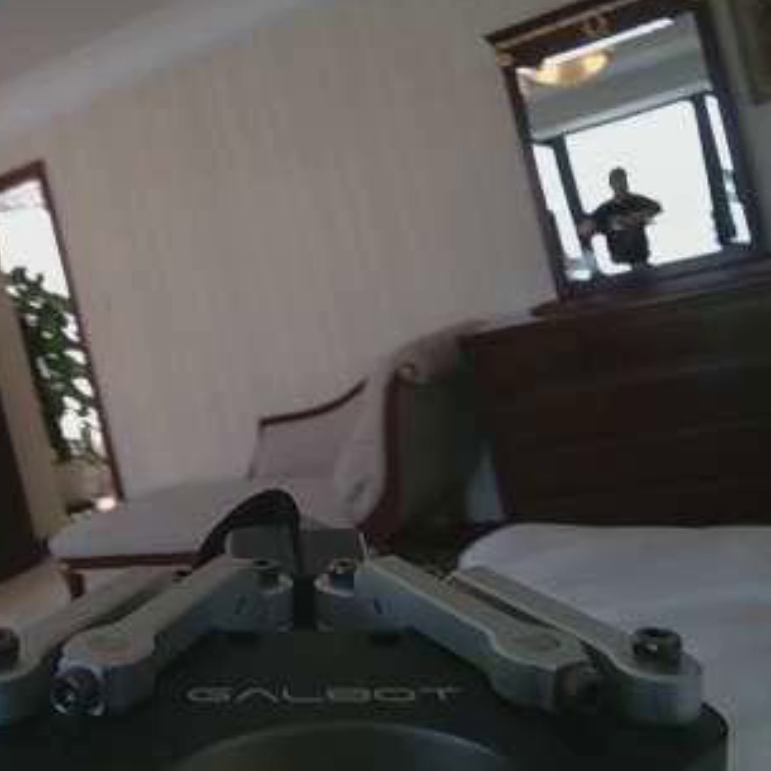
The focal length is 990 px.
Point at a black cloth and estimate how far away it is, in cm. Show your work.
Location: (615, 221)
Opposite edges: (615, 261), (629, 195)
Span in the image = √((629 - 615)² + (261 - 195)²) = 67 px
Actual span ≈ 23.7 cm
Distance from the camera = focal length × actual span / span in the image = 990 × 23.7 / 67 = 350.2 cm
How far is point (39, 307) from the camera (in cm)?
554.5
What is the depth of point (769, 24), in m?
3.151
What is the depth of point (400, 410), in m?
3.289
